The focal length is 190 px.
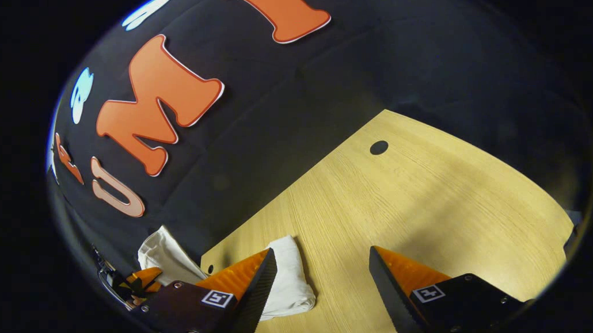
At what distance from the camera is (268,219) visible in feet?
1.916

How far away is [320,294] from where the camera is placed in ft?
0.917

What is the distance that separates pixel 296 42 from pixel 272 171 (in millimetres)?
411

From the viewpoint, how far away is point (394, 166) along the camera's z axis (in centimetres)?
39.3

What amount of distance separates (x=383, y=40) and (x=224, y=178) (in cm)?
64.7

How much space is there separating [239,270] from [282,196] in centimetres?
51.6

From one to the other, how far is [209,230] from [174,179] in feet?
1.003

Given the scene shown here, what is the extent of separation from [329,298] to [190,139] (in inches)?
20.12

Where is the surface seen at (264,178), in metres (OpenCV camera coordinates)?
(-0.100, 0.042, 0.564)

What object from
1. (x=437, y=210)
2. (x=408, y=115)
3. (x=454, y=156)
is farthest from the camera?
(x=408, y=115)

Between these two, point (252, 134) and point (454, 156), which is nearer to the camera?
point (454, 156)

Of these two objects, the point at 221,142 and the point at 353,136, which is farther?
the point at 353,136

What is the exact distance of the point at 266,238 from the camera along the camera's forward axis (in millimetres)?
522

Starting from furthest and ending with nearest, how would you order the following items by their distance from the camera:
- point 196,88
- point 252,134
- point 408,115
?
point 408,115
point 252,134
point 196,88

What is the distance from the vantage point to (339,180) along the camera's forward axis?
48.9 cm

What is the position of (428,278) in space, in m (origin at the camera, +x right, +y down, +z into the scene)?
(0.075, 0.075, 0.067)

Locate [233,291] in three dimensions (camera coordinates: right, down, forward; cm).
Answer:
(-3.8, 7.8, 7.6)

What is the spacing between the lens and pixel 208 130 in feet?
1.354

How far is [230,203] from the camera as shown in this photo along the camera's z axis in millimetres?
584

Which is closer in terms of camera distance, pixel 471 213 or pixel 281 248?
pixel 471 213

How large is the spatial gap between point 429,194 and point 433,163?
8.6cm

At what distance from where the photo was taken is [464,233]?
0.182m

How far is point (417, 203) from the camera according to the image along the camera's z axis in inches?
11.38
